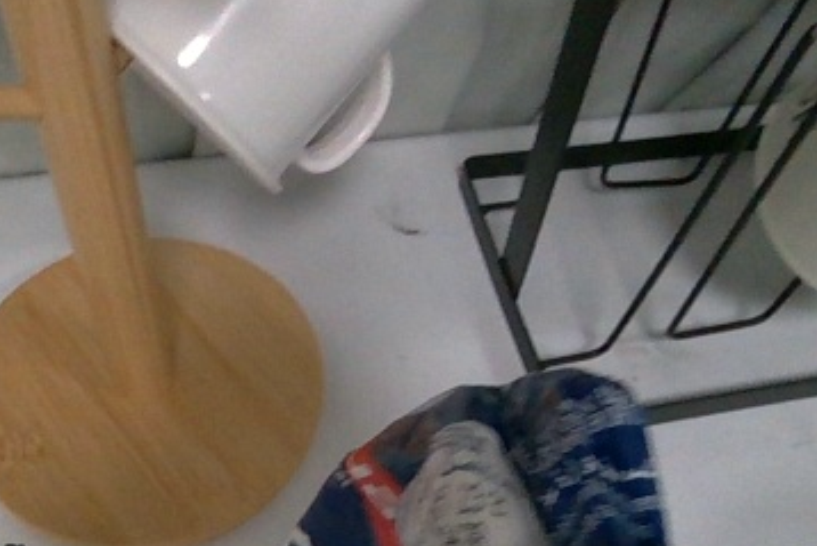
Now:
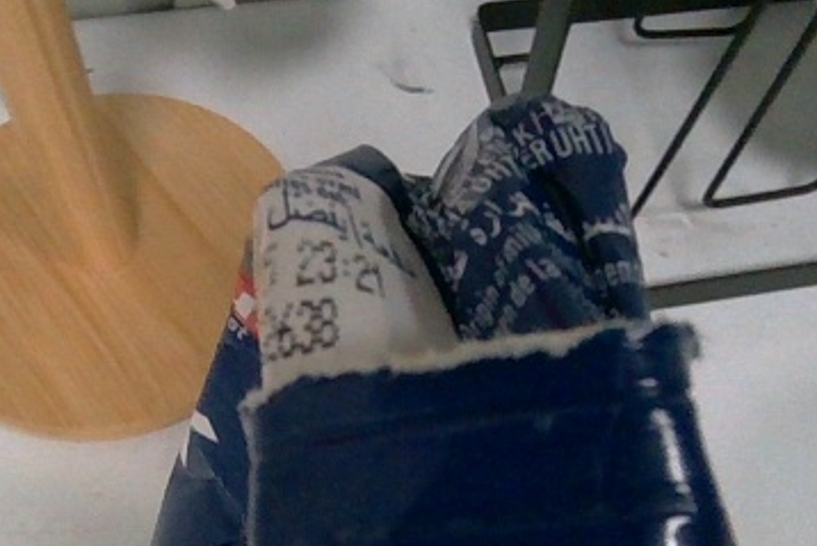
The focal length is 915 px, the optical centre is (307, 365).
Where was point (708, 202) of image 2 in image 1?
[672, 333]
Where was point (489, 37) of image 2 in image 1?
[474, 185]
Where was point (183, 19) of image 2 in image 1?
[200, 167]
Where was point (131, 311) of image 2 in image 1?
[171, 438]
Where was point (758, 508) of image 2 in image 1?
out of view
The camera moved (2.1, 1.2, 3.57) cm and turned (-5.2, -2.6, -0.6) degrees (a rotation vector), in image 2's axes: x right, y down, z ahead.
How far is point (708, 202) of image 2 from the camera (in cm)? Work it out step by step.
In image 1: (672, 333)
Lens distortion: small
Without the rotation = (672, 333) rotated by (5.2, 2.6, 0.6) degrees = (725, 252)
Parallax in y = 252 - 202 = 50 px
Pixels from centre = 252 - 365 = -113 px
Depth = (focal length × move down - pixels from centre × move ahead) / parallax = (915 × 1.2 - (-113) × 3.57) / 50 = (1098 - (-403.41)) / 50 = 1501.41 / 50 = 30.0 cm
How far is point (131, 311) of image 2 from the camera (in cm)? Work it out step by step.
In image 1: (171, 438)
Lens distortion: small
Without the rotation = (171, 438) rotated by (5.2, 2.6, 0.6) degrees = (213, 353)
Parallax in x = 213 - 131 = 82 px
Pixels from centre = 213 - 307 = -94 px
Depth = (focal length × move right - pixels from centre × move ahead) / parallax = (915 × 2.1 - (-94) × 3.57) / 82 = (1921.5 - (-335.58)) / 82 = 2257.08 / 82 = 27.5 cm
